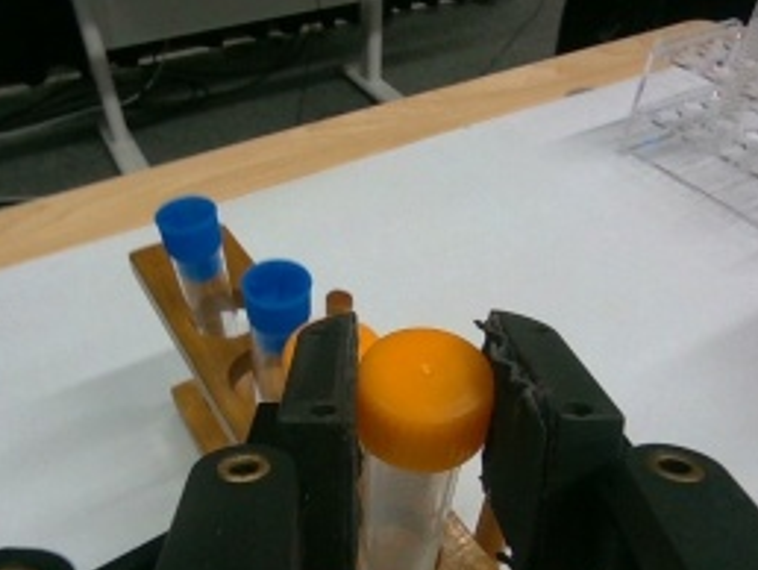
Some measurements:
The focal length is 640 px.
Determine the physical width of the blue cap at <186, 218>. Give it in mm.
15
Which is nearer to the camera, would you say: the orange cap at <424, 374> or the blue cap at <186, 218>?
orange cap
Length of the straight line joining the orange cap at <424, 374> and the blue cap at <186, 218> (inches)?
4.0
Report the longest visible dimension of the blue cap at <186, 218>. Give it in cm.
2.2
